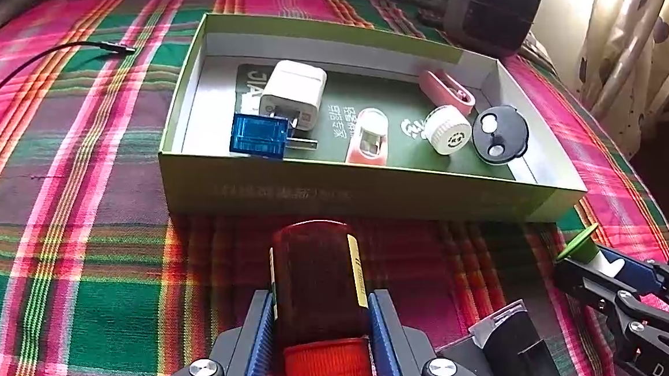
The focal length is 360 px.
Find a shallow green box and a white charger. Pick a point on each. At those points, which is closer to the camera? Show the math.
Shallow green box: at (204, 178), depth ≈ 13.7 cm
White charger: at (291, 95), depth ≈ 18.9 cm
Depths: 13.7 < 18.9
Closer to the camera: shallow green box
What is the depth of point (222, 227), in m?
0.152
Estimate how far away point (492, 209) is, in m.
0.180
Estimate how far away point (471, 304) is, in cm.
15.5
